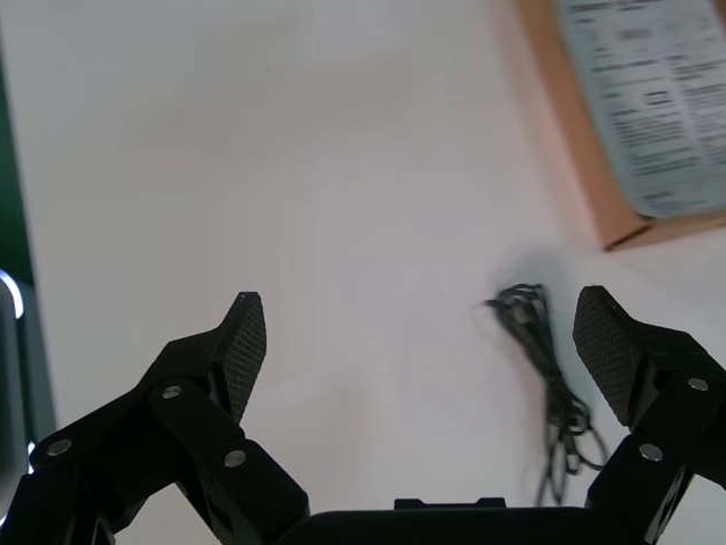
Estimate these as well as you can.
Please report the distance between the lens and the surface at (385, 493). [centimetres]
I'd estimate 27.4 cm.

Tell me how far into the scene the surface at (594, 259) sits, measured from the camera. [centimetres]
It's about 31.0 cm away.

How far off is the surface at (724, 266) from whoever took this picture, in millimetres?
Its depth is about 306 mm.

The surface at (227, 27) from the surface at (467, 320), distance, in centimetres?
It comes to 25.3 cm.

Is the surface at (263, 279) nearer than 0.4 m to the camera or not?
yes

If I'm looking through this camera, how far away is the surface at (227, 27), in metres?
0.340 m.

